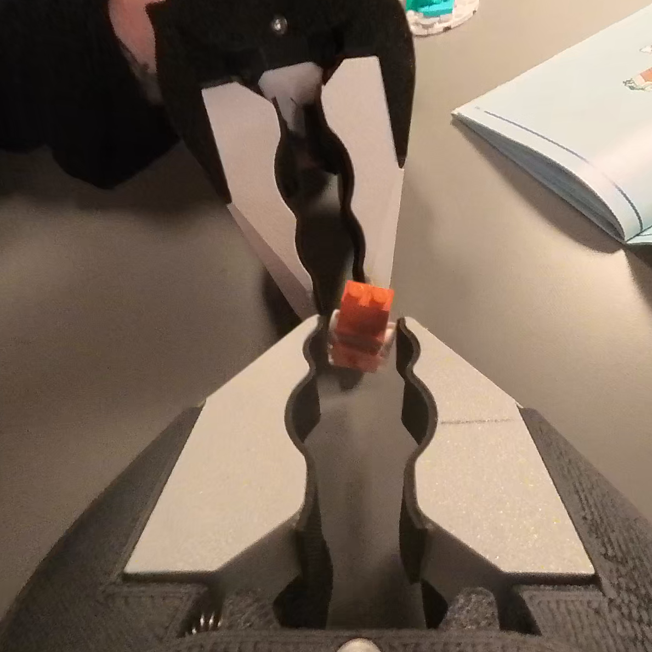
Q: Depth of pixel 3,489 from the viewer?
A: 192 millimetres.
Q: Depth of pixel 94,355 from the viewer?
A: 221 millimetres.
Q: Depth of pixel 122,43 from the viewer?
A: 254 millimetres.
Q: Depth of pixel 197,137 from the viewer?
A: 173 millimetres.
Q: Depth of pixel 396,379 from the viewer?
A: 174 millimetres.
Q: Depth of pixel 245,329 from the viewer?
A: 207 millimetres.
